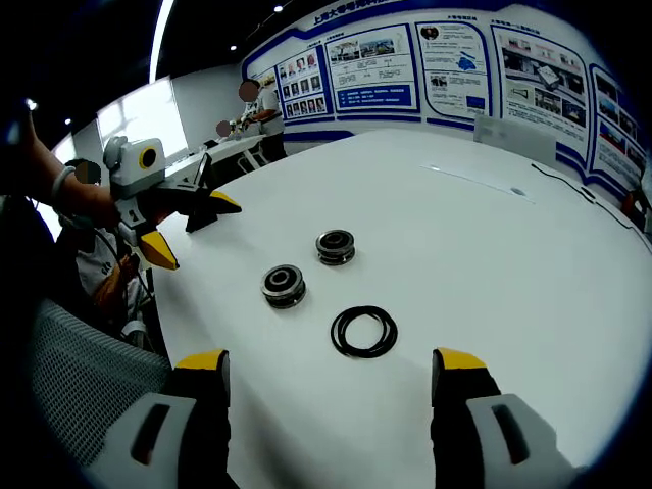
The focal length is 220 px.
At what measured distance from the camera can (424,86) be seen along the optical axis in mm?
1529

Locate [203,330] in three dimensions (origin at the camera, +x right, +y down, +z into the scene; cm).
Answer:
(-12.2, 8.4, 17.8)

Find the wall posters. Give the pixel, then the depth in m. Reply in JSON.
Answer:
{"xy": [380, 68], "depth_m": 1.692}

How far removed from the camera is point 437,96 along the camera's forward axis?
4.987 feet

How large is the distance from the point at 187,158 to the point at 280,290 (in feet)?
10.23

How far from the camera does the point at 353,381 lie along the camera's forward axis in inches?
5.03

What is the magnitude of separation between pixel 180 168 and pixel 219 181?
0.78m

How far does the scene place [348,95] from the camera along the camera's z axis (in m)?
2.16

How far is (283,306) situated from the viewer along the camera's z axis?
18.7cm

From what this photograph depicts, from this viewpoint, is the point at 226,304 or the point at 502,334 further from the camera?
the point at 226,304

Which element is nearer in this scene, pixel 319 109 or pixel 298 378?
pixel 298 378

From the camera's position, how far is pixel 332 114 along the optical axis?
2481 mm

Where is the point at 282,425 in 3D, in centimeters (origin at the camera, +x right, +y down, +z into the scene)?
(-3.0, 12.0, 10.5)

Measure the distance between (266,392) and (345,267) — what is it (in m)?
0.14

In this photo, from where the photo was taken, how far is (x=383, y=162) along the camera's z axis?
1.656ft

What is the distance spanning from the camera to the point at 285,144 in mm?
3244

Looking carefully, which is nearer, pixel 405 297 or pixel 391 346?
pixel 391 346

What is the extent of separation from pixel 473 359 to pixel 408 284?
11.2cm
